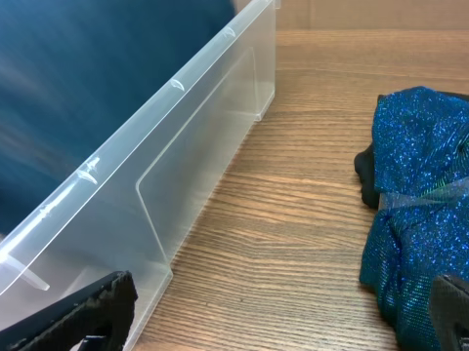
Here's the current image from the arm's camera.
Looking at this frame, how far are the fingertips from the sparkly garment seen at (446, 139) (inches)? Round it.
The separation between the fingertips and the sparkly garment seen at (446, 139) measures 7 inches.
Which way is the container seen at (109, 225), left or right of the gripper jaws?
Relative to the gripper, the container is on the left.
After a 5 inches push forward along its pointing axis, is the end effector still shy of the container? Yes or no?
no
